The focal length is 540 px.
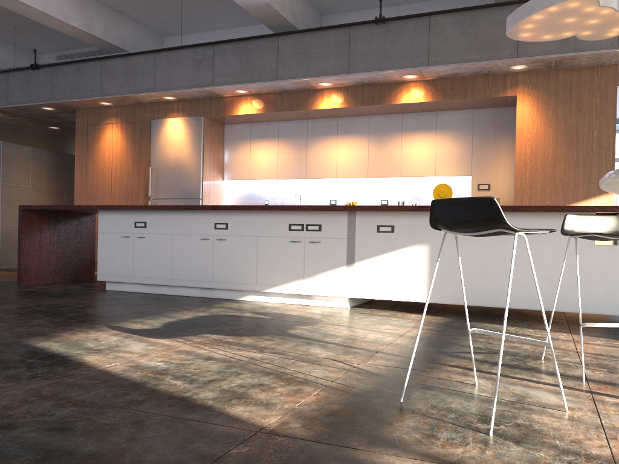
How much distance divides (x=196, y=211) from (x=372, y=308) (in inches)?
83.1

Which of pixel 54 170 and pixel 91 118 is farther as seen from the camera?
pixel 54 170

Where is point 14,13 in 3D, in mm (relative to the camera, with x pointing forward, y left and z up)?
(8176, 4862, 3516)

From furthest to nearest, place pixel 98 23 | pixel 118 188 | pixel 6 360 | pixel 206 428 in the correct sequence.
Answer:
pixel 118 188
pixel 98 23
pixel 6 360
pixel 206 428

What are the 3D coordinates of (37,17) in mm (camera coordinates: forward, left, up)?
(7039, 3876, 2980)

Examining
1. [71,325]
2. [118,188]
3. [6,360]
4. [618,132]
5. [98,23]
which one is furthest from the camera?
[618,132]

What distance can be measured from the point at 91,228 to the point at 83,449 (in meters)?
6.34

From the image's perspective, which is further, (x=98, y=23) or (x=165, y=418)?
(x=98, y=23)

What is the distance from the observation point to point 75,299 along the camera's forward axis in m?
5.22

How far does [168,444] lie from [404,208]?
11.0 ft

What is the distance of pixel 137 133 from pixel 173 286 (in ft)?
12.4

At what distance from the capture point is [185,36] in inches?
349

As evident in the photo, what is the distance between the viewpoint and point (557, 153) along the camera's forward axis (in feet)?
20.6

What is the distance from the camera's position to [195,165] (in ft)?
26.5

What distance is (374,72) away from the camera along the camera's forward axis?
6595 mm

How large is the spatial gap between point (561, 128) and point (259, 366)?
5.09 metres

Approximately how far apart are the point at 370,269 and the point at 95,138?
20.1 ft

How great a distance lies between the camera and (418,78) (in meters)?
6.79

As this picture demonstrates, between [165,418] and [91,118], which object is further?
[91,118]

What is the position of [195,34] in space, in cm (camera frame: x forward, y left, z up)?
(880, 225, 344)

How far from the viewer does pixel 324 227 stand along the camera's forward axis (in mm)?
5095

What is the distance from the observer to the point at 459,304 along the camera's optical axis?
15.2 feet

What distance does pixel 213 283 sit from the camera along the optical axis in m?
5.55
